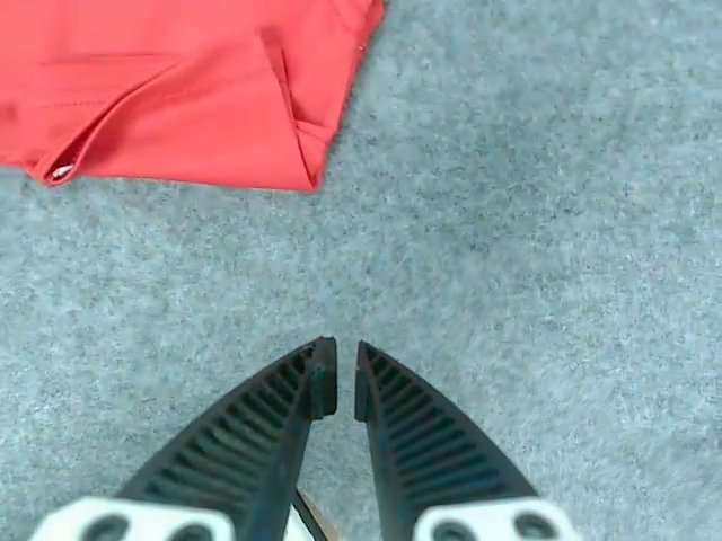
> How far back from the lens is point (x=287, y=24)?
About 9.6 inches
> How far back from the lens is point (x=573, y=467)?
About 11.4 inches
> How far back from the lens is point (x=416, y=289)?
About 10.5 inches
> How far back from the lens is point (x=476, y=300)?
About 10.7 inches
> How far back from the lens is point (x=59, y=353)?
About 9.6 inches
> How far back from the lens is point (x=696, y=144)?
About 11.1 inches
